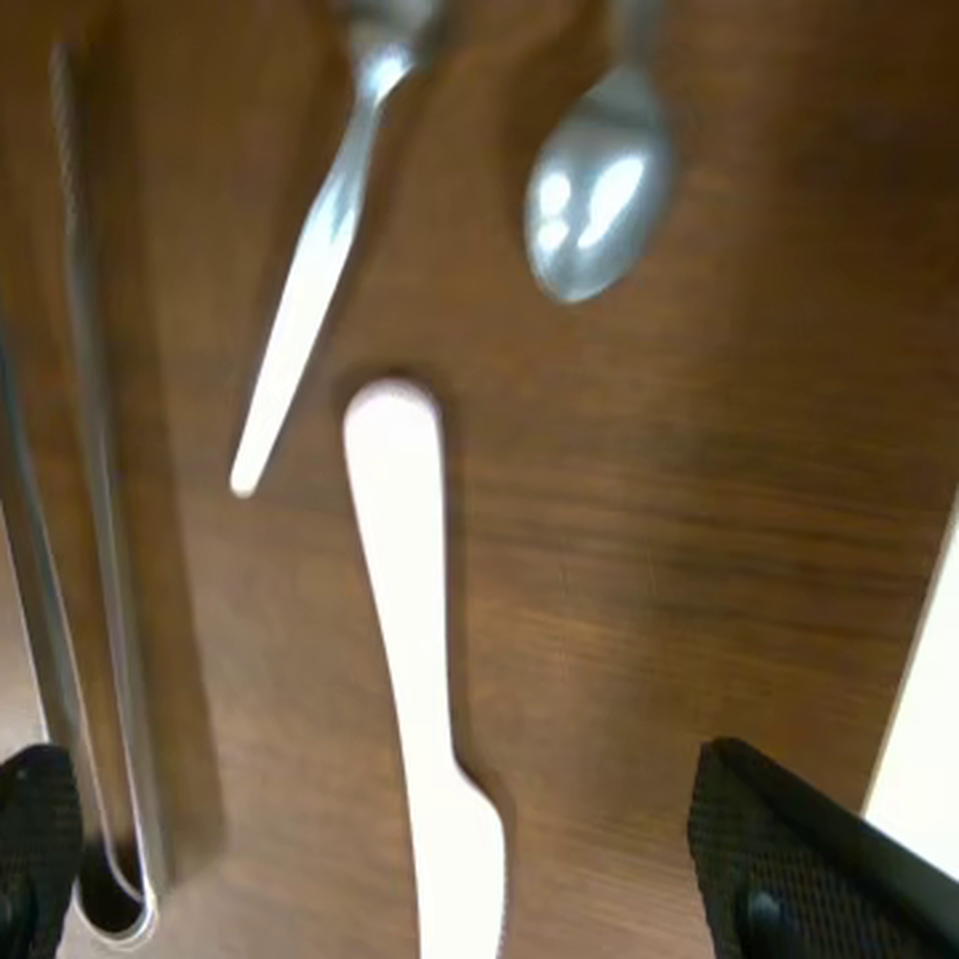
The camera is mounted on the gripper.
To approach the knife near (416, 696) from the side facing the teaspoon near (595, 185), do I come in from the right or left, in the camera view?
right
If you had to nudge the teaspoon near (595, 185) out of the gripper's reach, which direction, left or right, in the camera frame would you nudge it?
right
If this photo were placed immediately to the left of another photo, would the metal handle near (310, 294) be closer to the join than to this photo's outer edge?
no
